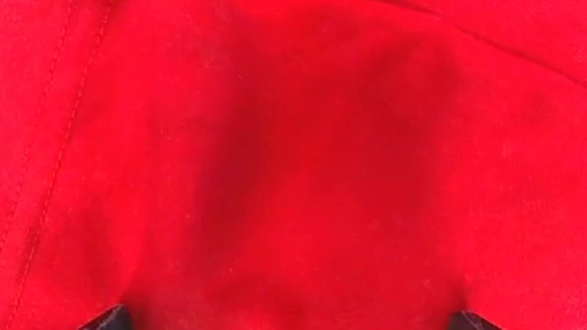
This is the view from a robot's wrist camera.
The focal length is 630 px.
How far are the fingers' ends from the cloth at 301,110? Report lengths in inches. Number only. 2.0
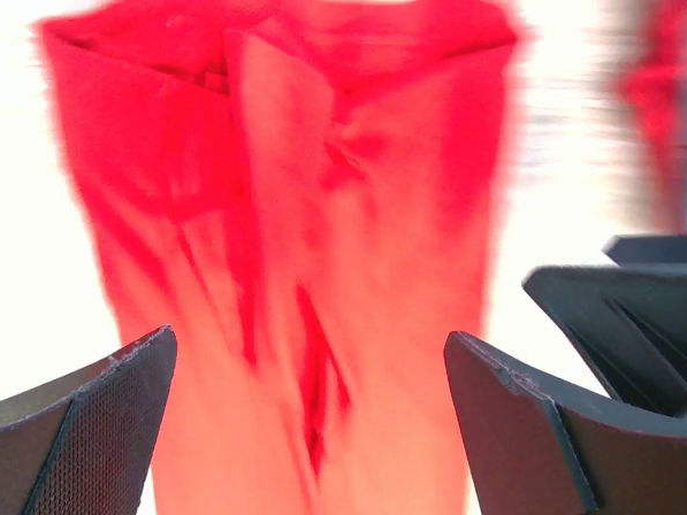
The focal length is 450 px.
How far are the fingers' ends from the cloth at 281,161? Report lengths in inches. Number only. 6.0
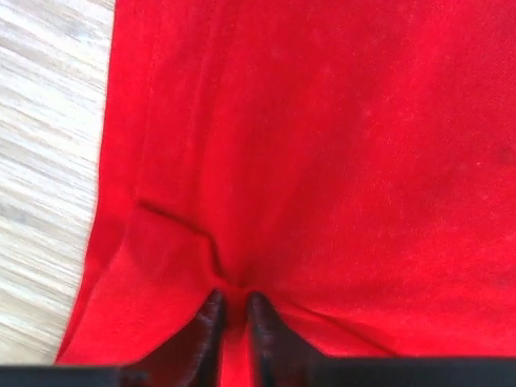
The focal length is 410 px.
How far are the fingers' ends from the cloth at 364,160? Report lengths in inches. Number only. 2.6
